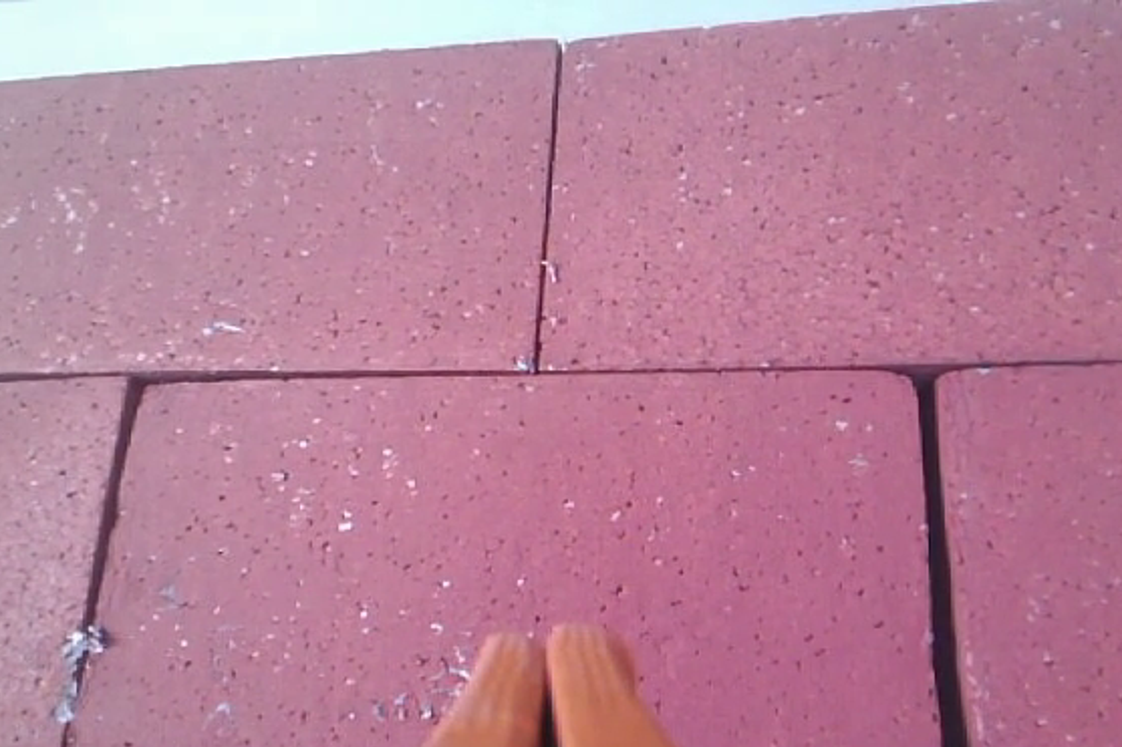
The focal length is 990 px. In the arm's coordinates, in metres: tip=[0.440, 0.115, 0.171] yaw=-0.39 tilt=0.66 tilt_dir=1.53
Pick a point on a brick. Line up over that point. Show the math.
Brick: at (1070, 464)
Where the gripper would land: (681, 704)
Offset right in the picture ≈ 0.099 m
Offset up in the picture ≈ 0.061 m
Picture right, in the arm's axes = (cos(yaw), sin(yaw)) = (cos(-0.39), sin(-0.39)) = (0.925, -0.380)
Picture up, in the arm's axes = (-sin(yaw), cos(yaw)) = (0.380, 0.925)
Move = offset right · picture right + offset up · picture up = 0.099 · (0.925, -0.380) + 0.061 · (0.380, 0.925) = (0.115, 0.019) m
New position = tip + move = (0.440, 0.115) + (0.115, 0.019) = (0.555, 0.134) m
Length of the move = √(0.115² + 0.019²) = 0.117 m
Lined up before the move (within 0.02 m)? 0.117 ≥ 0.02, so no
